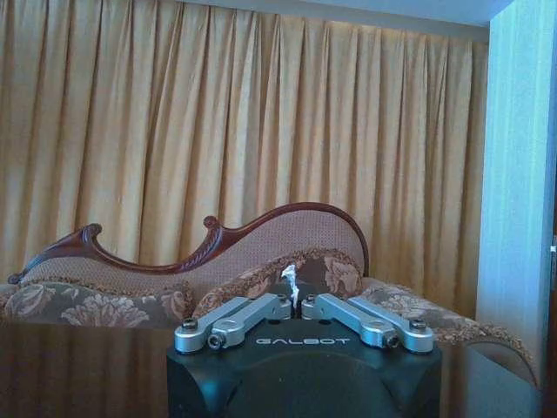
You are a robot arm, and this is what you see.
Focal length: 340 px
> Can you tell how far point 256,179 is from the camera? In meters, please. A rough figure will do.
2.22 m.
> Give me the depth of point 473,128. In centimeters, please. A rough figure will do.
237 cm.
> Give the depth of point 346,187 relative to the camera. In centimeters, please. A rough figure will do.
229 cm.
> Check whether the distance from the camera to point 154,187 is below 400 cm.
Yes.
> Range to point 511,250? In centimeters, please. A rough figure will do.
170 cm.
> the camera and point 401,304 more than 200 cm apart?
No.
